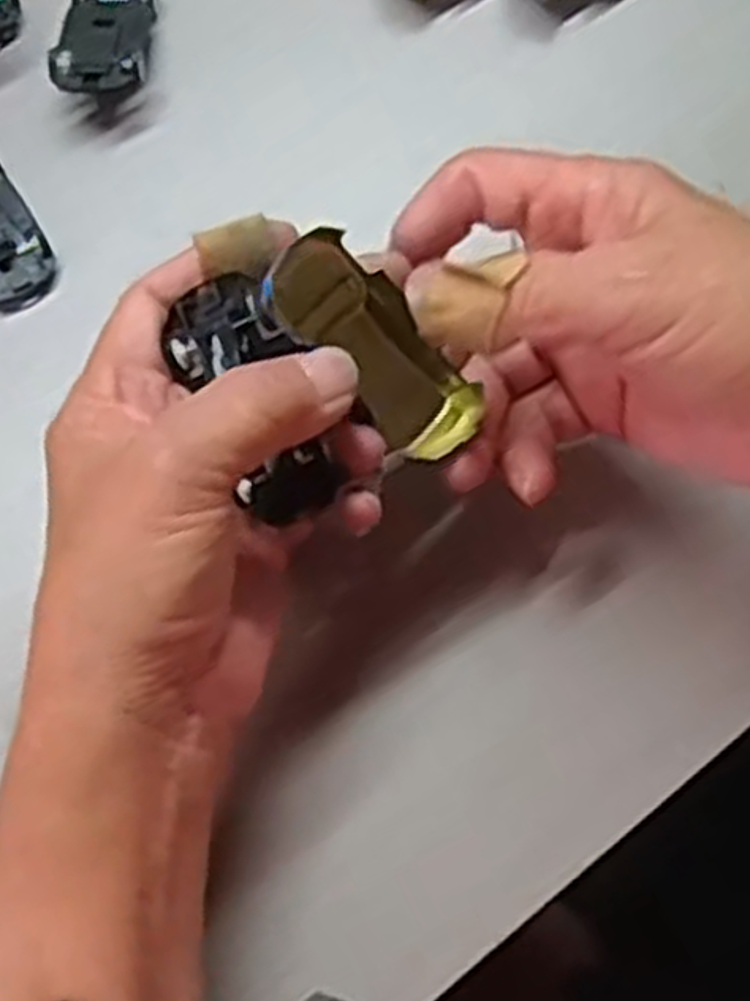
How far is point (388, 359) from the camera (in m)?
0.300
